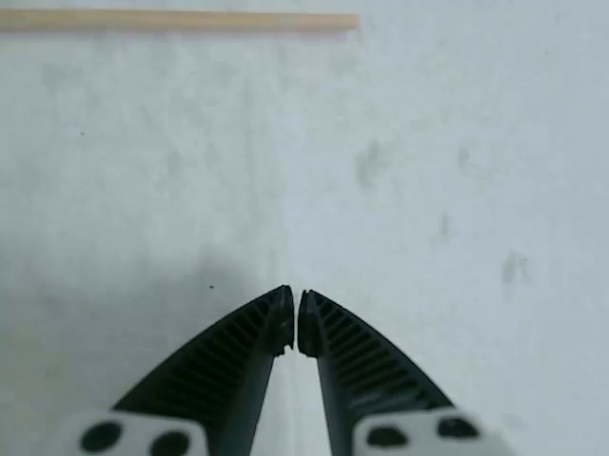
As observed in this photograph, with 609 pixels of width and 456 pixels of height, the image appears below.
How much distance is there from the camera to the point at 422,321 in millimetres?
165

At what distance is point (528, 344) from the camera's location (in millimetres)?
180

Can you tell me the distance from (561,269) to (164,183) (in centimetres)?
17.1

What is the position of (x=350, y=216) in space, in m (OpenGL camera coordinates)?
(0.013, 0.005, -0.162)

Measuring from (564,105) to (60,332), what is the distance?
229 millimetres

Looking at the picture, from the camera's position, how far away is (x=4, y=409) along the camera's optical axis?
0.386 ft

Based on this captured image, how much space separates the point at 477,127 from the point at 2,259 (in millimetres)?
181

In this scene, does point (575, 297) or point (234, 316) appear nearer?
point (234, 316)

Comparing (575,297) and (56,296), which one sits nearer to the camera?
(56,296)

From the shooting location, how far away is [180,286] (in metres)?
0.138

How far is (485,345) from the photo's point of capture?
17.3 centimetres

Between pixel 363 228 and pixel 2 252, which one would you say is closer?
pixel 2 252

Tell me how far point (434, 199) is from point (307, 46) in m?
0.079

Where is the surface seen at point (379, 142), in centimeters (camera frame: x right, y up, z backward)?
(2.6, 3.4, -17.1)

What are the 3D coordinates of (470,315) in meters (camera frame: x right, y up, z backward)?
(0.062, -0.035, -0.173)

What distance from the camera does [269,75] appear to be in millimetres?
158

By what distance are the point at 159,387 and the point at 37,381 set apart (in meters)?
0.059

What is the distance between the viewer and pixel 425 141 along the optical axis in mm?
178

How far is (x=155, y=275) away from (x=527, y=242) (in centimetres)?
15.3

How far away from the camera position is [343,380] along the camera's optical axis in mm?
92

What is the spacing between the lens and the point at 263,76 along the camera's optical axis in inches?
6.20
